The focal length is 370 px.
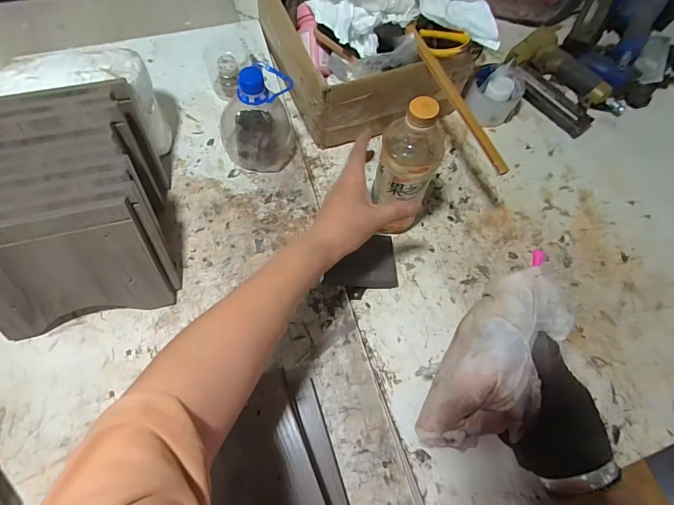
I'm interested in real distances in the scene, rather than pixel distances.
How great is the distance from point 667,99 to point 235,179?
80.4 cm

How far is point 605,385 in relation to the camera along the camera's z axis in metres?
0.467

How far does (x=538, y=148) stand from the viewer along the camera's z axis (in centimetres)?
63.9

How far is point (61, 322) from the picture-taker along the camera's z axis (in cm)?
44.0

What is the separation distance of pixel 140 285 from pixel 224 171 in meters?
0.214

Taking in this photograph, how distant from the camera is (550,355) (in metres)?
0.340

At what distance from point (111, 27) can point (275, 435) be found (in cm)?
74.5

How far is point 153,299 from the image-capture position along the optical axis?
442 millimetres

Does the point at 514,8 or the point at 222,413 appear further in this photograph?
the point at 514,8

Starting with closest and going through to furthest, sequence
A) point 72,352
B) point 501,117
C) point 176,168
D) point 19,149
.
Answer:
point 19,149 < point 72,352 < point 176,168 < point 501,117

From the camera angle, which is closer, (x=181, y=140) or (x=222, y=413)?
(x=222, y=413)

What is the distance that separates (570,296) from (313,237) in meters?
0.397

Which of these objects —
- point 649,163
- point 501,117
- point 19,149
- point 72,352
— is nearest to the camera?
point 19,149

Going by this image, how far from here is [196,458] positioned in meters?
0.194

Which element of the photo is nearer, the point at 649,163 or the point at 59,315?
the point at 59,315

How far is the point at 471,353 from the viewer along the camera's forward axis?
0.329 meters

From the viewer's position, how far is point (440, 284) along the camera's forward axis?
52.2 centimetres

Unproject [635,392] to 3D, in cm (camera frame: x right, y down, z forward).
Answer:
(37.2, 17.6, 46.9)

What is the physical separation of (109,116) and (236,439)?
381 millimetres

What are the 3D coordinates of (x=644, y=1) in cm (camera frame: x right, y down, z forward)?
(58.1, -47.4, 73.6)

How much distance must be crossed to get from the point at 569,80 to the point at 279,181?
22.35 inches

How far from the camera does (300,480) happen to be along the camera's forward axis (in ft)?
1.160

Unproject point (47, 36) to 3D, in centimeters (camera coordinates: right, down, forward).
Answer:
(-51.0, -37.9, 63.6)
